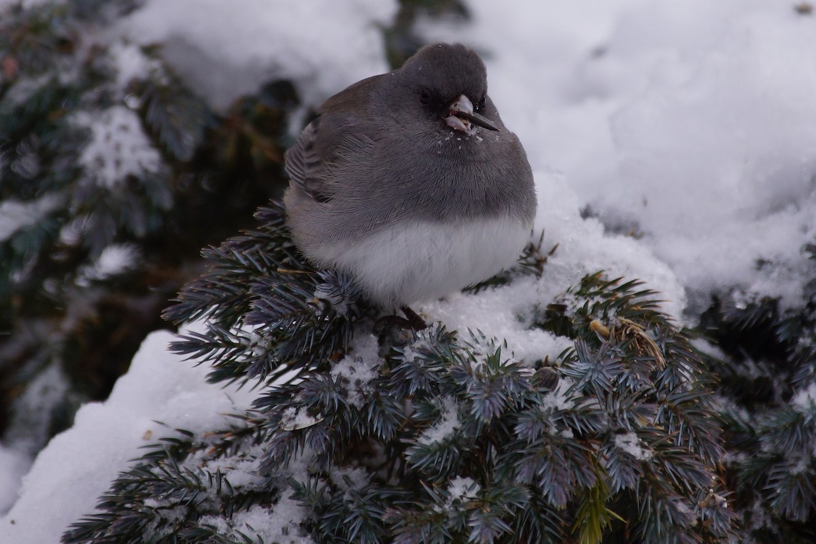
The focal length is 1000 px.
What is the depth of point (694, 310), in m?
0.319
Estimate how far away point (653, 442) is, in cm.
25.1
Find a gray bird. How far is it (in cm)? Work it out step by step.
Pixel: (411, 180)
Opposite edges: (338, 268), (485, 70)
Span in pixels = √((485 - 338)² + (268 - 70)²) = 247 px
True span ≈ 7.8 cm
Distance = focal length · true span / span in pixels = 1000 · 7.8 / 247 = 31.6 cm
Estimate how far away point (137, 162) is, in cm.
35.3
